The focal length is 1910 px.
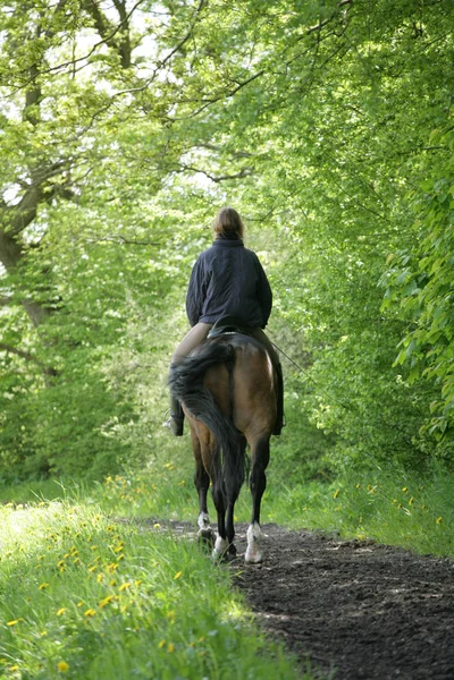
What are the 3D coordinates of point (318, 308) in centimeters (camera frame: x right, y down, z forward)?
(112, -38, 2331)

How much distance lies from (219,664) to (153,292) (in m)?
40.5

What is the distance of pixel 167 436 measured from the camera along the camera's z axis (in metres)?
34.4

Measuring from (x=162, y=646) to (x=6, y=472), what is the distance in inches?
1710

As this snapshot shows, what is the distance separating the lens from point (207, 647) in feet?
26.6

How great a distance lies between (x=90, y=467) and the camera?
145ft

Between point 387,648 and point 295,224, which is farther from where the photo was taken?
point 295,224

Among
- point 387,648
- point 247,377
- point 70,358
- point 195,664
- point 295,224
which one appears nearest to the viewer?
point 195,664

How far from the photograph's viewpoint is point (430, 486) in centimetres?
1945

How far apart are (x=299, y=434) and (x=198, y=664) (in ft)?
74.1

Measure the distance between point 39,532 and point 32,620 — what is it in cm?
813

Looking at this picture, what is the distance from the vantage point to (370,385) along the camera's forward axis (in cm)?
2141

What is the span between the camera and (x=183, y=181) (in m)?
41.4

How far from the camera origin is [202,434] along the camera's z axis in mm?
15391

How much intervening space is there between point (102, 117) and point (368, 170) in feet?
12.8

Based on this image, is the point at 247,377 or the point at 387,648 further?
the point at 247,377

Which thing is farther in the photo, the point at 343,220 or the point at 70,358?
the point at 70,358

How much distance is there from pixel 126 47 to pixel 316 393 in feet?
61.2

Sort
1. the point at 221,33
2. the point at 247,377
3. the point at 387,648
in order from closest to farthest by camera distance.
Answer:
the point at 387,648 < the point at 247,377 < the point at 221,33

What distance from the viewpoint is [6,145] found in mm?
25437

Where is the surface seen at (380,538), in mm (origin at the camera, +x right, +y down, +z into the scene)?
(1426, 1846, 17687)

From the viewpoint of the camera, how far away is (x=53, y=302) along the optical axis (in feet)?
169

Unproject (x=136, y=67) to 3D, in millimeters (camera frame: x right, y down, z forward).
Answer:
(-1211, -3663, 25609)
